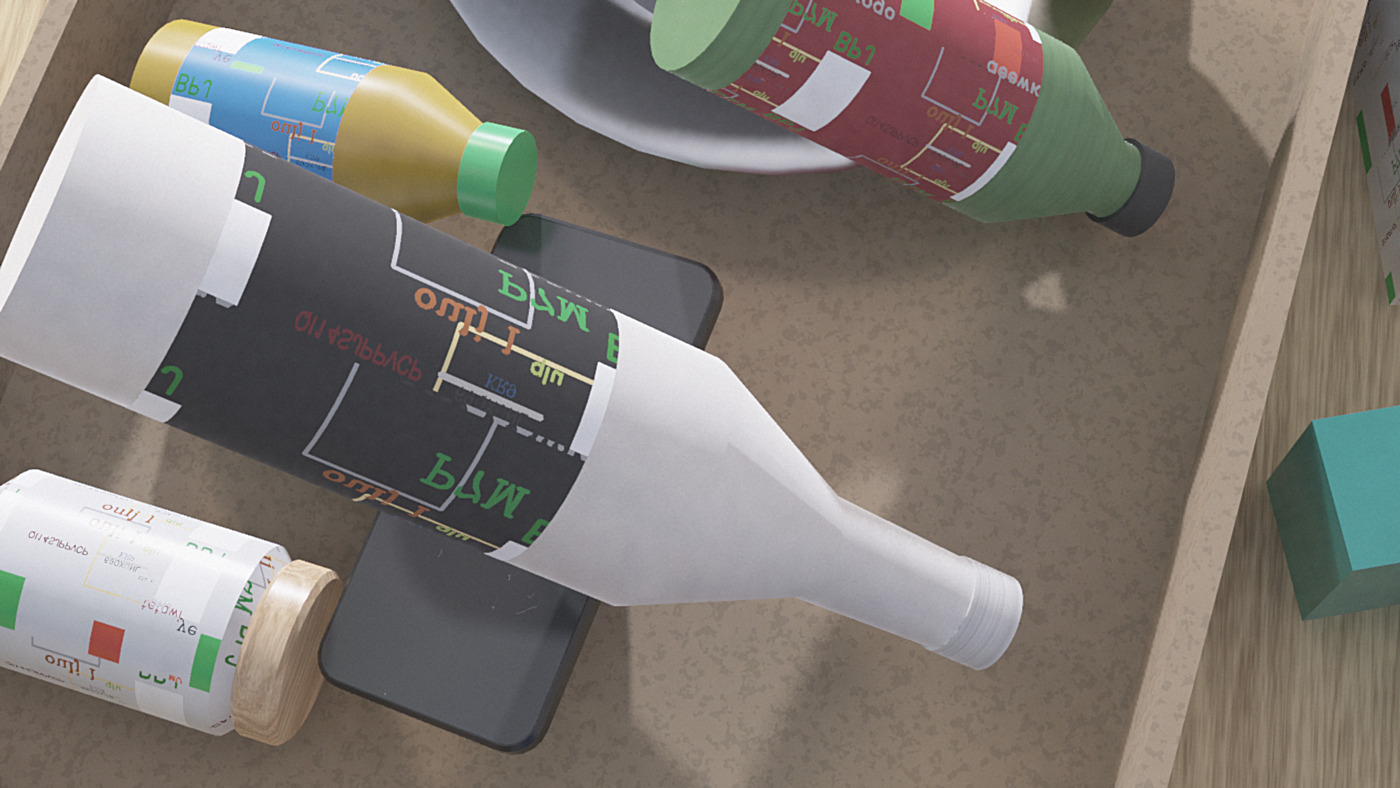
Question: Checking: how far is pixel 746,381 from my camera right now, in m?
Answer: 0.773

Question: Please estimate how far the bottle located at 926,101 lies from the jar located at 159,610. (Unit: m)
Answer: 0.274

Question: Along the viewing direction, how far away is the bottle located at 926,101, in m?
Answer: 0.698

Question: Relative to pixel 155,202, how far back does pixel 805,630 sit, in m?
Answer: 0.176

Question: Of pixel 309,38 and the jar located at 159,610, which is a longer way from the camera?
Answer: pixel 309,38

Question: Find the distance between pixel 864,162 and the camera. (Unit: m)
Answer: 0.722

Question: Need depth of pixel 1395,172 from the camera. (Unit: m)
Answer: 0.764

